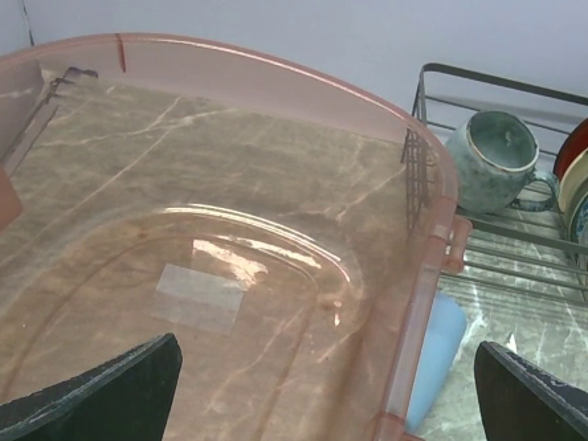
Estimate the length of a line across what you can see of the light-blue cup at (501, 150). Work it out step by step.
Actual size ≈ 10.1 cm
Edges: (500, 111), (503, 208)
Size in pixels = √((503 − 500)² + (208 − 111)²) = 97 px
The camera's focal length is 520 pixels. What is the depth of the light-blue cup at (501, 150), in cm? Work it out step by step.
Depth = focal length × actual size ÷ size in pixels = 520 × 10.1 ÷ 97 = 54.1 cm
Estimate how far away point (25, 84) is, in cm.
35.9
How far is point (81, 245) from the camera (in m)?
0.460
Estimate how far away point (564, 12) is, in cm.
54.1
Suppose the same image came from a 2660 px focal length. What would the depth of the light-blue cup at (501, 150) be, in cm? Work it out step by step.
Depth = focal length × actual size ÷ size in pixels = 2660 × 10.1 ÷ 97 = 277.0 cm
